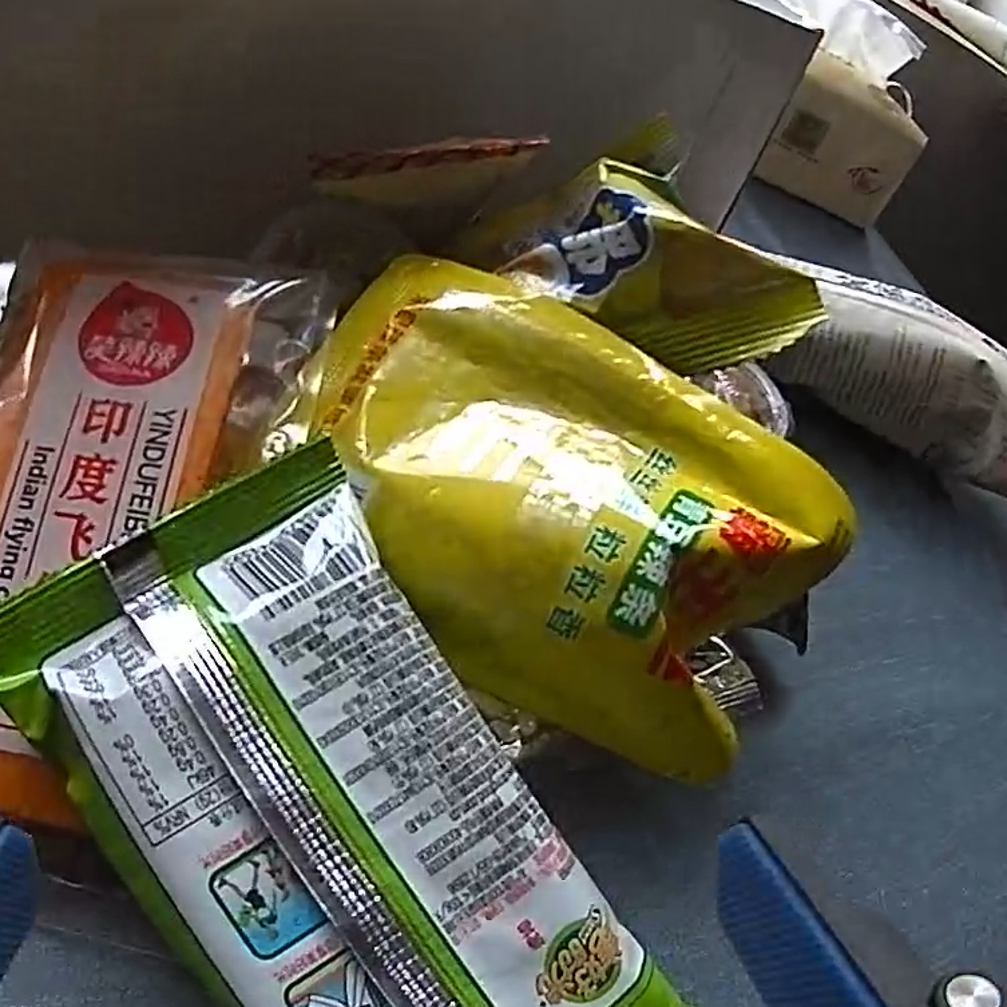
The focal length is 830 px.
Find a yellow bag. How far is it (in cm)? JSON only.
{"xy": [570, 511], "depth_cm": 15.4}
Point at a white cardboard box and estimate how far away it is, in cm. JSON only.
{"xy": [139, 28], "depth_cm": 16.6}
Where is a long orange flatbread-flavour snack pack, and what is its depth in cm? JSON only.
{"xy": [131, 379], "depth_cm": 16.7}
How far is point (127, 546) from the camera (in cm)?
14.1
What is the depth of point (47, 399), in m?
0.163
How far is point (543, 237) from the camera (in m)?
0.188
